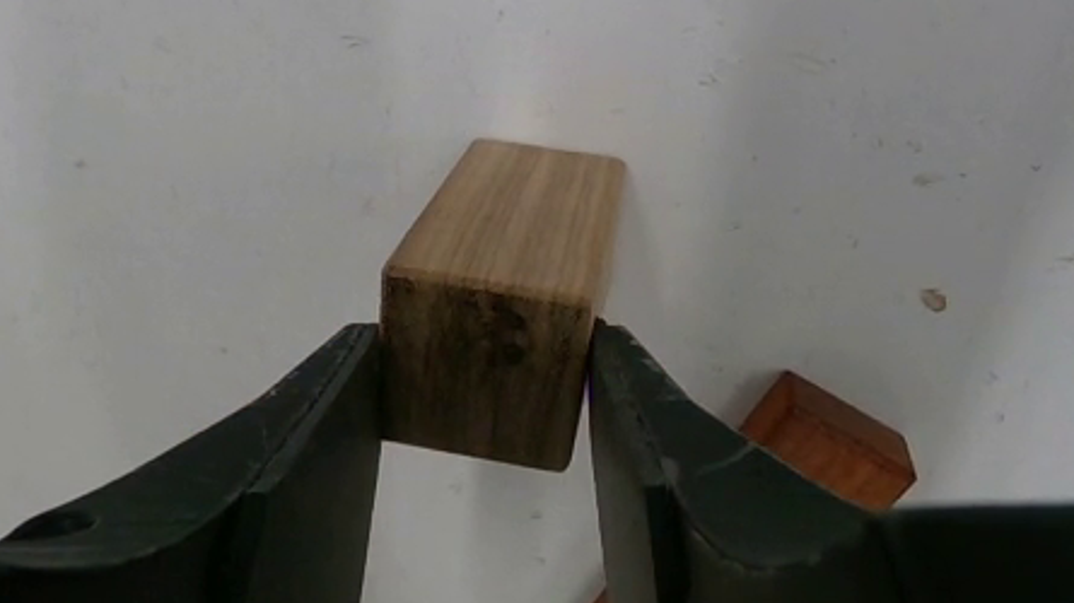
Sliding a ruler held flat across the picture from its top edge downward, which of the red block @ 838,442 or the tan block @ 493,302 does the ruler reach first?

the tan block

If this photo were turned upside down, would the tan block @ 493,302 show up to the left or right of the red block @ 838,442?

right

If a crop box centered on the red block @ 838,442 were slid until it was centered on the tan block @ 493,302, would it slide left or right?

left

